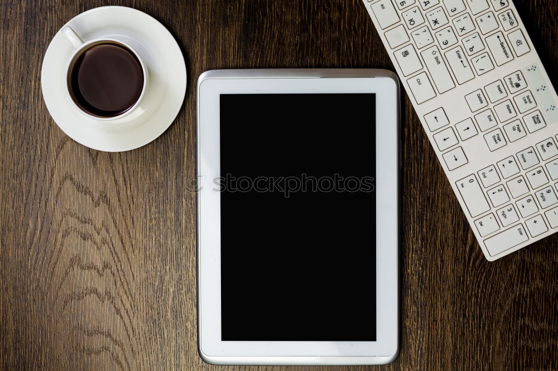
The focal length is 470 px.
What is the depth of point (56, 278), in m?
0.430
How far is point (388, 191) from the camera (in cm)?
41.3
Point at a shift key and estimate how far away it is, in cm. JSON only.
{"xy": [437, 69], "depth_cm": 40.8}
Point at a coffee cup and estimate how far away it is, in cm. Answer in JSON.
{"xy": [104, 77], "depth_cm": 38.5}
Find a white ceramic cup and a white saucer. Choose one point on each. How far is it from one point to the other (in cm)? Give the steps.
White ceramic cup: pixel (78, 53), depth ~ 37.9 cm
White saucer: pixel (155, 92), depth ~ 40.5 cm
Offset across the image ~ 6.2 cm
Depth offset = 40.5 - 37.9 = 2.6 cm
Total distance = sqrt(offset across the image**2 + depth offset**2) = sqrt(6.2**2 + 2.6**2) = 6.7 cm
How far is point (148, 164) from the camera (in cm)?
42.4
